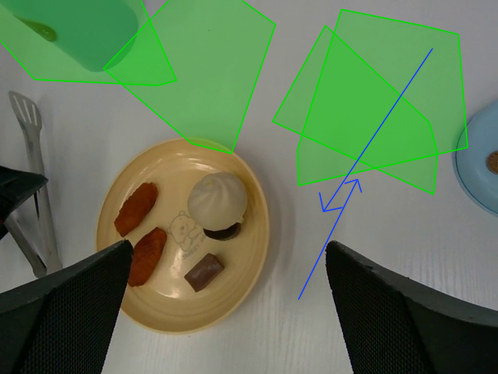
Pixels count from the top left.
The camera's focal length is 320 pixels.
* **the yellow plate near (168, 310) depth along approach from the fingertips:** 4.7 centimetres
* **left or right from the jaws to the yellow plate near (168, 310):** left
